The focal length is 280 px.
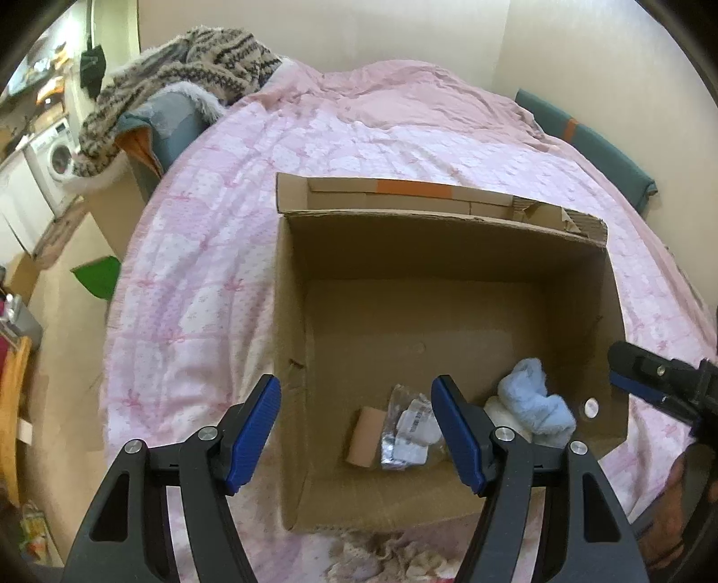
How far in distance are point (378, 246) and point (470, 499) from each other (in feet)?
0.612

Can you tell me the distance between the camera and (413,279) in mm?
258

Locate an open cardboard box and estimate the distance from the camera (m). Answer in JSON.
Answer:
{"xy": [448, 278], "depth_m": 0.258}

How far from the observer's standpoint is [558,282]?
0.249 metres

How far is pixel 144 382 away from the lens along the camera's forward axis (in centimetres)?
21.5

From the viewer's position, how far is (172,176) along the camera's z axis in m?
0.310

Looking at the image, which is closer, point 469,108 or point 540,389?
point 540,389

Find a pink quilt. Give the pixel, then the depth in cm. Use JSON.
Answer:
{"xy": [215, 250], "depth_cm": 30.4}

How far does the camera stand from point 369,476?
19.8 centimetres

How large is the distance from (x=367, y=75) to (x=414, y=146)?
822 mm

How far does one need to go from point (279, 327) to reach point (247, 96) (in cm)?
69.7

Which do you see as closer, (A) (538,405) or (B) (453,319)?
(A) (538,405)

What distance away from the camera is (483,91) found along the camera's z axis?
953 mm

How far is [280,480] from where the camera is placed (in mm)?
113

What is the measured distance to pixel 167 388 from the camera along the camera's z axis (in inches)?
8.61

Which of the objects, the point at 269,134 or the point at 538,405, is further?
the point at 269,134

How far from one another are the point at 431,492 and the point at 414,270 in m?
0.182

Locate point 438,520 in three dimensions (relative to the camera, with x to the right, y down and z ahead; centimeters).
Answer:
(4.5, 12.0, 11.4)

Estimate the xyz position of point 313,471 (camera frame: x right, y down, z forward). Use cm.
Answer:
(-3.5, 13.9, 19.9)
